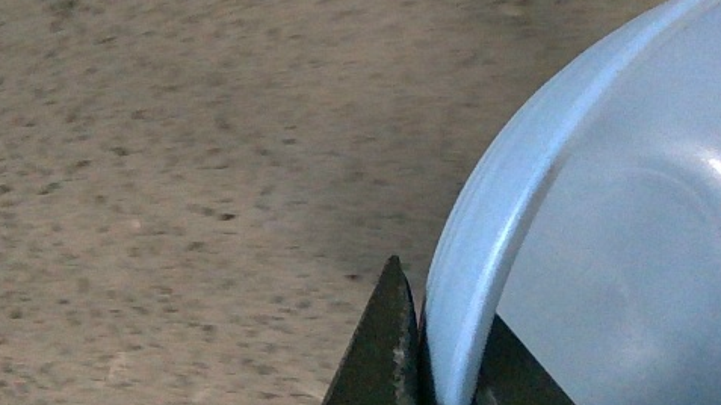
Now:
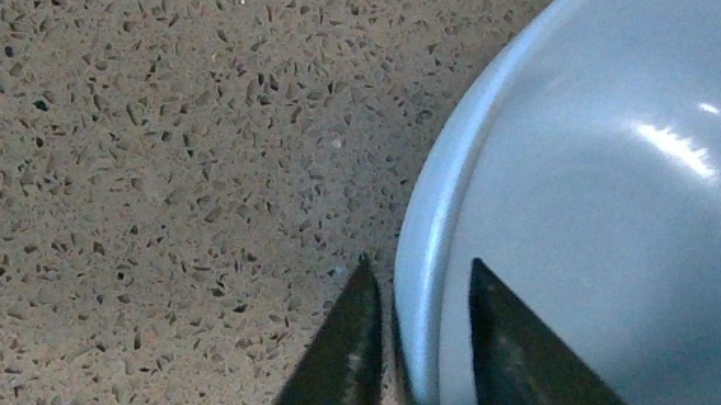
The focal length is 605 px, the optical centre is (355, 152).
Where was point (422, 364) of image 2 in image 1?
moved
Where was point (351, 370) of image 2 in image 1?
on the gripper
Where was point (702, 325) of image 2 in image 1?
out of view
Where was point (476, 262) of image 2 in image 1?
on the gripper
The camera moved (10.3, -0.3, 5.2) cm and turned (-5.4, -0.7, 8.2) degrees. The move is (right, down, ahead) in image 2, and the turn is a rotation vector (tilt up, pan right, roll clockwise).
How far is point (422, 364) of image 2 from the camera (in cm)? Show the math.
Match in image 1: it moved, so can't triangulate
Estimated depth ≈ 7.6 cm
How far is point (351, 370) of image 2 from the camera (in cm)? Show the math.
Match in image 1: it moves with the camera, so can't triangulate
Estimated depth ≈ 7.2 cm
